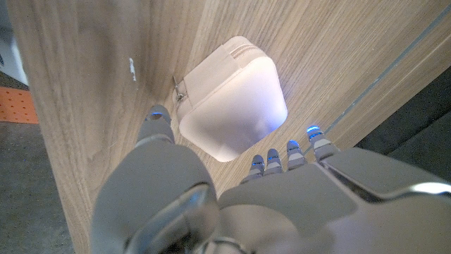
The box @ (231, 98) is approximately 10 cm in width.
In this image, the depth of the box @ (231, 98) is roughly 14 cm.
